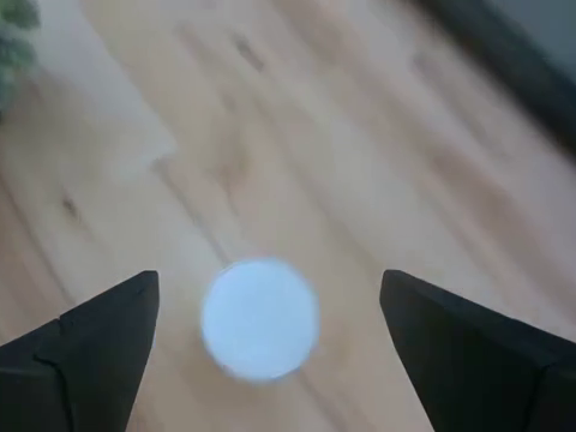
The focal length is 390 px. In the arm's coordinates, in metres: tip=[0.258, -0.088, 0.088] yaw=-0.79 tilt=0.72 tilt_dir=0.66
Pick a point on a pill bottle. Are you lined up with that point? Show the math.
Pill bottle: pixel (258, 319)
Going straight down, the gripper lands at: (251, 302)
Offset right in the picture: about 0.002 m
Offset up in the picture: about -0.006 m
Picture right, in the arm's axes = (cos(yaw), sin(yaw)) = (cos(-0.79), sin(-0.79)) = (0.704, -0.710)
Picture up, in the arm's axes = (-sin(yaw), cos(yaw)) = (0.710, 0.704)
Move = offset right * picture right + offset up * picture up = 0.002 * (0.704, -0.710) + (-0.006) * (0.710, 0.704) = (-0.003, -0.006) m
Goal = tip + move = (0.258, -0.088) + (-0.003, -0.006) = (0.255, -0.094) m
Distance to move = sqrt((-0.003)^2 + (-0.006)^2) = 0.007 m
Lined up (within 0.02 m)? 0.007 < 0.02, so yes
